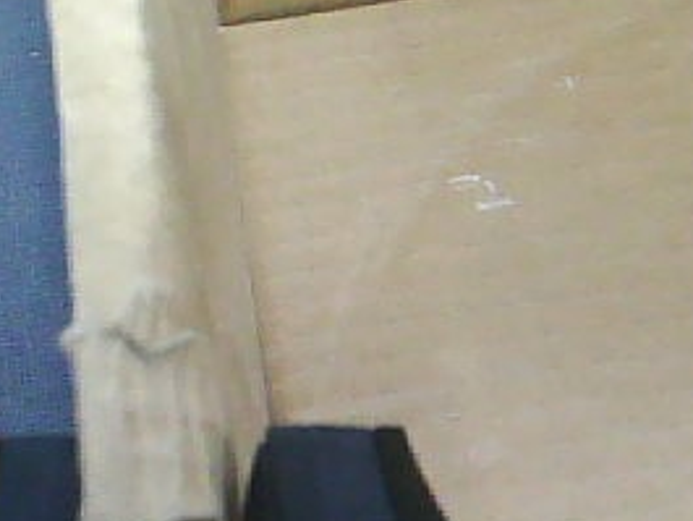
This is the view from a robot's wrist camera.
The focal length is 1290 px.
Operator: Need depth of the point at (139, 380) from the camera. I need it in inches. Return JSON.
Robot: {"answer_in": 3.6}
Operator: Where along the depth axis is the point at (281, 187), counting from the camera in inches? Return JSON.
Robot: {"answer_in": 12.2}
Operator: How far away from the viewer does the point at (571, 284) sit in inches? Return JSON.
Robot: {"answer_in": 11.9}
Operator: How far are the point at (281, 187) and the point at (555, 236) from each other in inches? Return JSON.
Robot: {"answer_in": 2.5}
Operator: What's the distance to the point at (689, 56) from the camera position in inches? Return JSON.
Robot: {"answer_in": 12.9}
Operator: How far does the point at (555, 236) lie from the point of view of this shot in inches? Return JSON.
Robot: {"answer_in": 12.0}
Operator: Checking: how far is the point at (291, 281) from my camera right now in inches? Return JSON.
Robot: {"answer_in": 11.8}
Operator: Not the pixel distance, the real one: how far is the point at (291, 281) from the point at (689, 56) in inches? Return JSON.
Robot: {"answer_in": 4.4}
